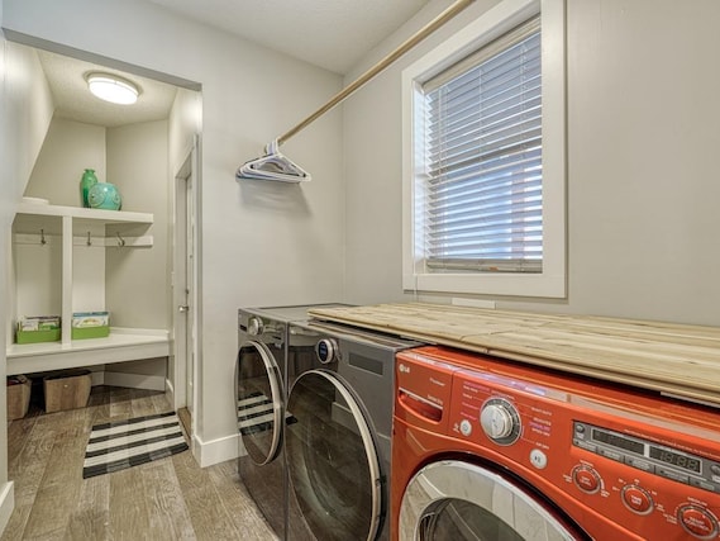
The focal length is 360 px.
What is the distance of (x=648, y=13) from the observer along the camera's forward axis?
1171 mm

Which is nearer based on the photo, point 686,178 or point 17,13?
point 686,178

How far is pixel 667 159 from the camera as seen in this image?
1132 mm

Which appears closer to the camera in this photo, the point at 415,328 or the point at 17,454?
the point at 415,328

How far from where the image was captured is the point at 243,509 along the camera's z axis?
1746 millimetres

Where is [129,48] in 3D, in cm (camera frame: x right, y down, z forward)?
(-120, -115, 187)

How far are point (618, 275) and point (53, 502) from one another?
2718 mm

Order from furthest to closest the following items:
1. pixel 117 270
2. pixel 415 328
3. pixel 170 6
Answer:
pixel 117 270
pixel 170 6
pixel 415 328

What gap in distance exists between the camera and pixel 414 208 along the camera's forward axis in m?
2.03

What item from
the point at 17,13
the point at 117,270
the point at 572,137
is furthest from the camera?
the point at 117,270

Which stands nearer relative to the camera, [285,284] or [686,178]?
[686,178]

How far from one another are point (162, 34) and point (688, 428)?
2599 mm

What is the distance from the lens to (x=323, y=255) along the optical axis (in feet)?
8.34

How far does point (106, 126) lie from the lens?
369 cm

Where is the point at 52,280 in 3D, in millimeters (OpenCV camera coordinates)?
(-2900, 95, 3391)

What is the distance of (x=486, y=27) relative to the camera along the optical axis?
1.63m

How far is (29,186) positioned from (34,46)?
7.25 ft

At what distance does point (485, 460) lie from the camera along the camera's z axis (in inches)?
27.5

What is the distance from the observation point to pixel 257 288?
2.29 m

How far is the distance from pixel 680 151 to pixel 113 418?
371 centimetres

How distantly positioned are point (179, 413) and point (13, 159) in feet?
6.78

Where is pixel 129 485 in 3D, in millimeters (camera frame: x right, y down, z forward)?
(-1240, 1157, 1940)

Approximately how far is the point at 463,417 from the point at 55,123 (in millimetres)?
4503
